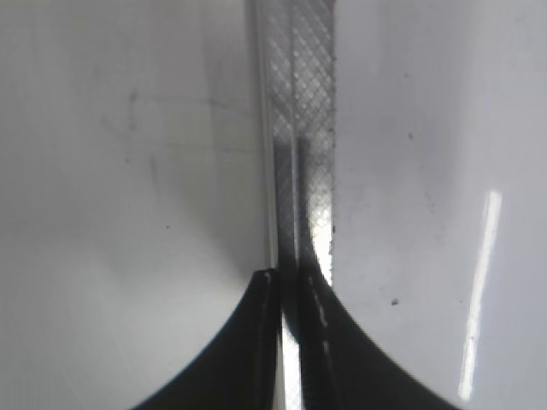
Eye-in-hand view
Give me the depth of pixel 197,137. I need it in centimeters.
11.3cm.
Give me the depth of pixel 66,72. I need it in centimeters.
10.4cm.
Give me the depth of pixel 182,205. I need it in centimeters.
11.9cm.
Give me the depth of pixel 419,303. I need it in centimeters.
13.5cm.
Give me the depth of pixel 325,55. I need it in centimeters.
10.6cm.
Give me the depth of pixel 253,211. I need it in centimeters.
12.3cm.
